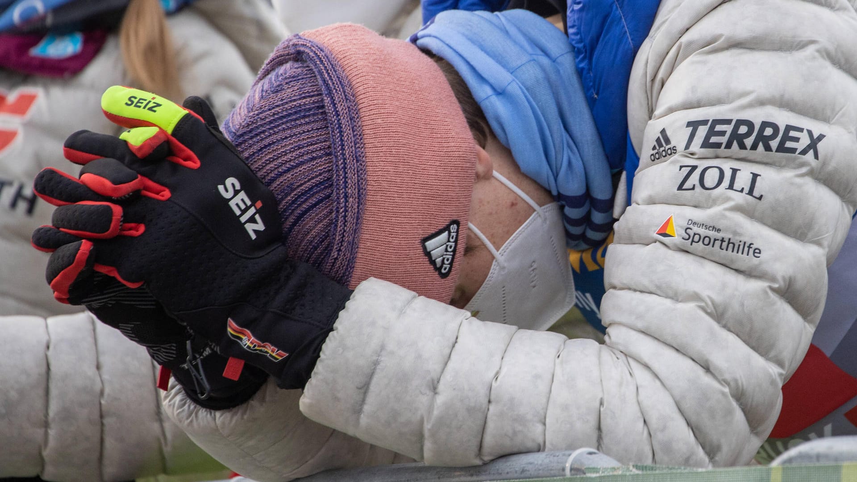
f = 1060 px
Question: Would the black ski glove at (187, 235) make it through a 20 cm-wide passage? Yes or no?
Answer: Yes.

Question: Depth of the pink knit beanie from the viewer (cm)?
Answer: 73.8 cm.

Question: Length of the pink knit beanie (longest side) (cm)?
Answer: 21.8 cm.

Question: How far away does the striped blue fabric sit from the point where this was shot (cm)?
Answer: 82.2 cm.

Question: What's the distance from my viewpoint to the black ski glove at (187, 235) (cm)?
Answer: 68.2 cm.

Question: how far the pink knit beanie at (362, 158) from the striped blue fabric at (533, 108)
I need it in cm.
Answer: 15.9 cm.

